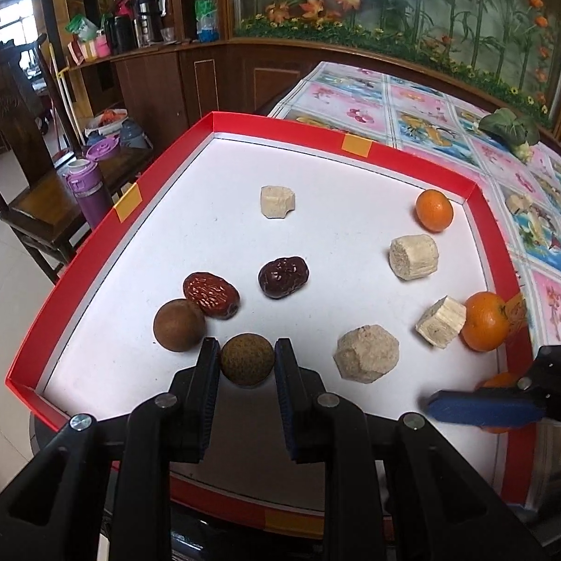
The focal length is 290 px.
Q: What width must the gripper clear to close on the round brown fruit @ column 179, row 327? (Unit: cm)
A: approximately 2.3 centimeters
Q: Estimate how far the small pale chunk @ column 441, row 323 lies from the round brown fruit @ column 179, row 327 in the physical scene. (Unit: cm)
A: approximately 12.6 centimeters
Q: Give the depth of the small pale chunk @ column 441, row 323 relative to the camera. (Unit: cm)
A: approximately 11.7 centimeters
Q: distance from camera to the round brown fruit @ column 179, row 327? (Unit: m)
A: approximately 0.116 meters
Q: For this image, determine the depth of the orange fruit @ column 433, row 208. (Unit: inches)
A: approximately 6.7 inches
